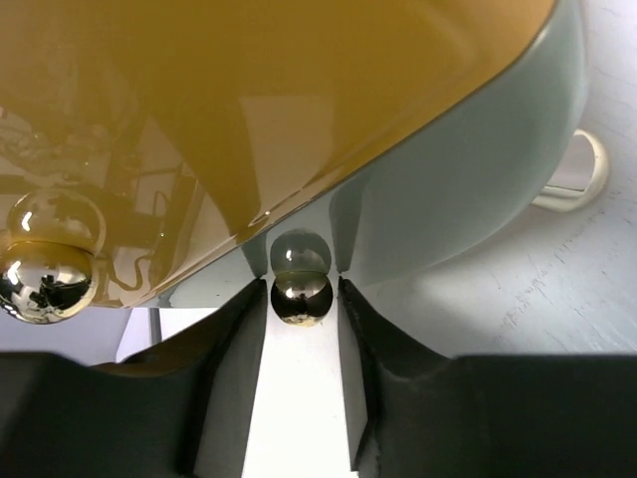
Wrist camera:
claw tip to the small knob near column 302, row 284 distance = 1.6 cm
